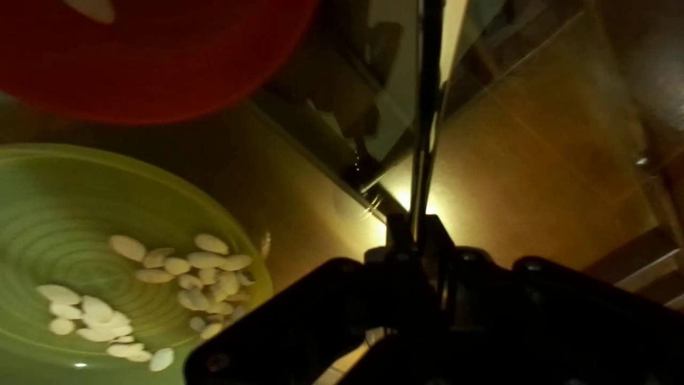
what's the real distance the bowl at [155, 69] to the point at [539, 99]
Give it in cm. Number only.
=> 27.4
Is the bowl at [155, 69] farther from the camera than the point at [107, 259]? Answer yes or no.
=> No.
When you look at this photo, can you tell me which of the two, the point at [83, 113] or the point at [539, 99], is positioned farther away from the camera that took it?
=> point at [539, 99]
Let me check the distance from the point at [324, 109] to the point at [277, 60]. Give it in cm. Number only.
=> 14.3
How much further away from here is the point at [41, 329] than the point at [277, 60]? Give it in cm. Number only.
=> 10.5
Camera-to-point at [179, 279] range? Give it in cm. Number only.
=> 22.4
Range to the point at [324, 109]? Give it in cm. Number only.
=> 26.9
